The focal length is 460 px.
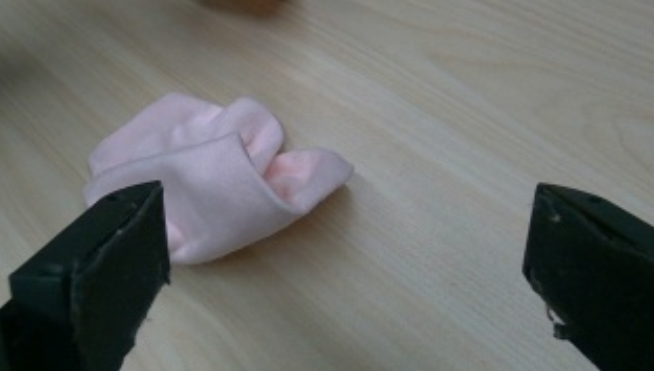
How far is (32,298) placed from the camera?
61 millimetres

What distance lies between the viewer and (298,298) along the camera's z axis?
178mm

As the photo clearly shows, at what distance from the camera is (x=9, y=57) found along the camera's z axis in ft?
0.85

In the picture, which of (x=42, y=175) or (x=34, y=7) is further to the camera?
(x=34, y=7)

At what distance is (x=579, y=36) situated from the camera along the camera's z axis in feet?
0.77

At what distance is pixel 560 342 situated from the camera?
164 millimetres

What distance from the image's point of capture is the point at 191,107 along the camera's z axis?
0.726 ft

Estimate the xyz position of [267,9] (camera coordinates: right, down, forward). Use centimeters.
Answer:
(-3.5, -10.3, 26.4)

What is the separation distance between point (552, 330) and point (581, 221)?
0.10 meters

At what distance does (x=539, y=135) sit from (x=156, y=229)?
7.04 inches

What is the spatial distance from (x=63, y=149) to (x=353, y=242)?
15.2cm

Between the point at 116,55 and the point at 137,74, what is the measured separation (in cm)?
2.3

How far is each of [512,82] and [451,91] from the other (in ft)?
0.10

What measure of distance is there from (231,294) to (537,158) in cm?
14.2

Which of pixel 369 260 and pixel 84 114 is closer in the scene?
pixel 369 260

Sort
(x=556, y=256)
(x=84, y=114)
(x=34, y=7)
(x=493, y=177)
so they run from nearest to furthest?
(x=556, y=256) → (x=493, y=177) → (x=84, y=114) → (x=34, y=7)

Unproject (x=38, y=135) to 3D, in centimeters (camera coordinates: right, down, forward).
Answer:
(-14.9, -2.6, 22.8)

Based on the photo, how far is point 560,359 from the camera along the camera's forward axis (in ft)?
0.53

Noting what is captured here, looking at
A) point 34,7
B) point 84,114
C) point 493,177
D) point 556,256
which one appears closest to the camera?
point 556,256

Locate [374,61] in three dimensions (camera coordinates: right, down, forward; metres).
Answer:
(0.024, -0.064, 0.237)

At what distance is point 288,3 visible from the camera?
10.44 inches

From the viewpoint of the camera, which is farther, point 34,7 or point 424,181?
point 34,7

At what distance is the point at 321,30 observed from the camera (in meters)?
0.25
